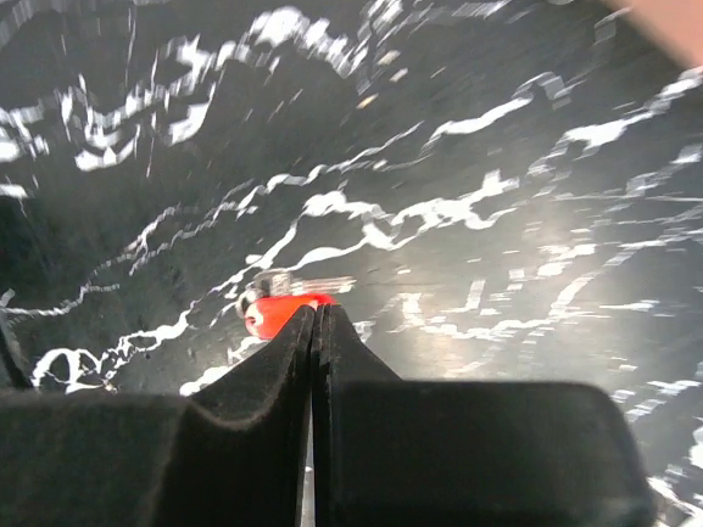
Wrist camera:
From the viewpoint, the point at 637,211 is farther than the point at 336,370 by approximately 18.4cm.
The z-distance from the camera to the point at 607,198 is 27.3cm.
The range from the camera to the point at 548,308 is 26.8cm.
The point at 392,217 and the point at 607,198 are 12.3cm apart.
